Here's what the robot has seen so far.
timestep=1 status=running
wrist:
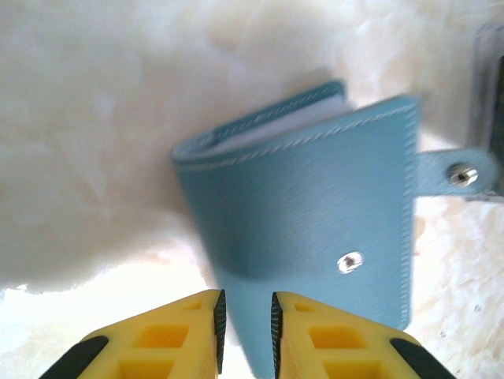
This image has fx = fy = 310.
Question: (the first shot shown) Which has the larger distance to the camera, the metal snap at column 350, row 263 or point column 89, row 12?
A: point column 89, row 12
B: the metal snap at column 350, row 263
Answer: B

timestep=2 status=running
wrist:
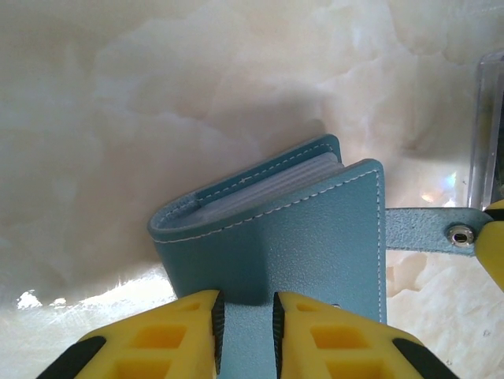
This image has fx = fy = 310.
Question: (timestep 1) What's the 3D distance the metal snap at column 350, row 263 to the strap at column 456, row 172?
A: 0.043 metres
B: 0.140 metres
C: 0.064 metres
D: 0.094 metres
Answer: C

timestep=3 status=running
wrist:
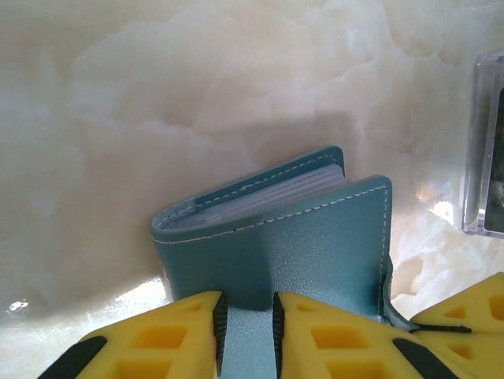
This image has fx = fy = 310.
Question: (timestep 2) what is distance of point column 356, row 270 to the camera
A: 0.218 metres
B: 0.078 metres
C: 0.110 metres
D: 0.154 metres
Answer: C

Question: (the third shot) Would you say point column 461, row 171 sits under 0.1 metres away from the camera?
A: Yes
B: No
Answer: B

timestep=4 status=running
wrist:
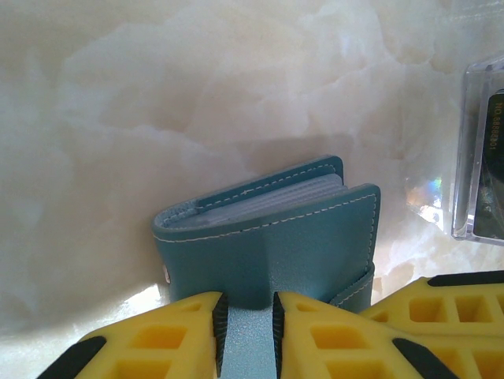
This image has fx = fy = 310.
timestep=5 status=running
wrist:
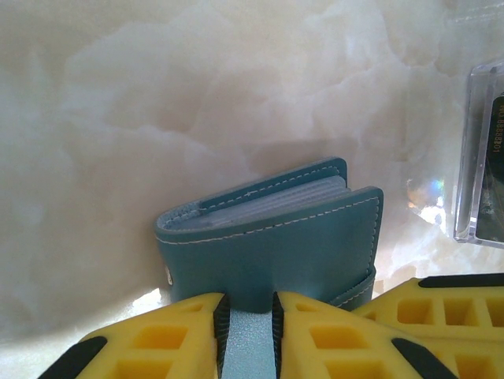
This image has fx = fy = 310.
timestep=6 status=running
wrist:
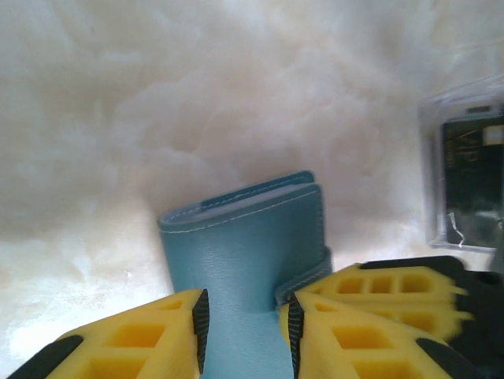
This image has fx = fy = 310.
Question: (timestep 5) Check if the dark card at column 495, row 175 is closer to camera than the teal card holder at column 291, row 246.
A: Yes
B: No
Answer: B

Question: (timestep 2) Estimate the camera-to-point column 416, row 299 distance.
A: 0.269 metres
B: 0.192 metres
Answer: B

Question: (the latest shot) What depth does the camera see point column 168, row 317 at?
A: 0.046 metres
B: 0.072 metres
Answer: B

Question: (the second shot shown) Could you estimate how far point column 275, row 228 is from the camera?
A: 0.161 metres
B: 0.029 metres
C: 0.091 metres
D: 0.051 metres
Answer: C

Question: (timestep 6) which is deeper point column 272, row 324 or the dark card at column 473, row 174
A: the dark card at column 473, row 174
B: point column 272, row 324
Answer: A

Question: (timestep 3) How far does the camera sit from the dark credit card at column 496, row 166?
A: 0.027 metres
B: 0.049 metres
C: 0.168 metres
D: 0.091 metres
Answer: C

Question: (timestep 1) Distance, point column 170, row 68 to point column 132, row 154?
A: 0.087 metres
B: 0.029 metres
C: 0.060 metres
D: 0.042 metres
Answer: B

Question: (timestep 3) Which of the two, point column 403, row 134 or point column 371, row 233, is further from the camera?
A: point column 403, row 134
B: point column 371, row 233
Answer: A

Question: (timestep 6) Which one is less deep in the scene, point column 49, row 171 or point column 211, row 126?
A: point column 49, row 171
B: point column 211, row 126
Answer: A

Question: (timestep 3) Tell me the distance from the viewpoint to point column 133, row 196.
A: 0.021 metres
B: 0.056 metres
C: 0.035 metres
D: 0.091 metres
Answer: D

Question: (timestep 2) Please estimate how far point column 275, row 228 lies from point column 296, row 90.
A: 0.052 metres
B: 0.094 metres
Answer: A

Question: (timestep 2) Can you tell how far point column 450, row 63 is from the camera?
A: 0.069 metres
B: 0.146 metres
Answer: B

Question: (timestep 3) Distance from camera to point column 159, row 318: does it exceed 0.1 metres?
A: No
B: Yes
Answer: A

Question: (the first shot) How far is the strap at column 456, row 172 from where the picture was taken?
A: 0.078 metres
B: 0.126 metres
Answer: B

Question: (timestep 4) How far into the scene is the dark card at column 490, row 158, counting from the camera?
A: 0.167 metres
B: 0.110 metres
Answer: A

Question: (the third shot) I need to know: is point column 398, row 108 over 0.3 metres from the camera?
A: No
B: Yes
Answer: A

